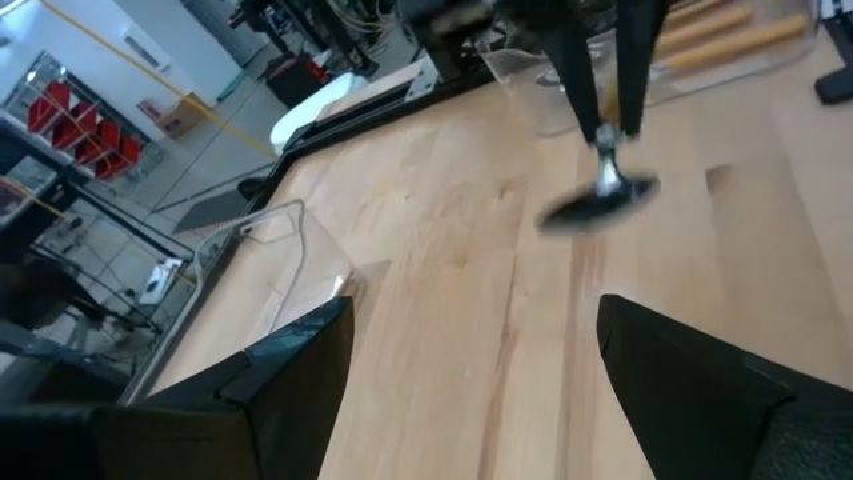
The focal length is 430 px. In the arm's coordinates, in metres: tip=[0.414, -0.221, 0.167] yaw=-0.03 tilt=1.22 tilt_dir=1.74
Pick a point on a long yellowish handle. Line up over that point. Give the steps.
Long yellowish handle: at (685, 35)
Going straight down, the gripper lands: below the picture
Error right in the picture ≈ 0.181 m
Error up in the picture ≈ 0.361 m
Picture right, in the arm's axes = (cos(yaw), sin(yaw)) = (cos(-0.03), sin(-0.03)) = (1.000, -0.030)
Picture up, in the arm's axes = (-sin(yaw), cos(yaw)) = (0.030, 1.000)
Move = error right * picture right + error up * picture up = 0.181 * (1.000, -0.030) + 0.361 * (0.030, 1.000) = (0.192, 0.356) m
Target = tip + move = (0.414, -0.221) + (0.192, 0.356) = (0.606, 0.135) m
Length of the move = sqrt(0.192^2 + 0.356^2) = 0.404 m
Lined up before moving (within 0.02 m)? 0.404 >= 0.02, so no
